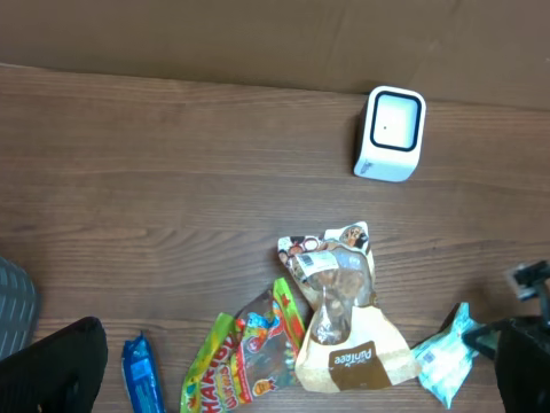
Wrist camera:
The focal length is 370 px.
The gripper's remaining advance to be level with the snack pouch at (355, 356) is 272 mm.
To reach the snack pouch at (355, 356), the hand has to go right.
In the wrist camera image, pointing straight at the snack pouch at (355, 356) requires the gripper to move down.
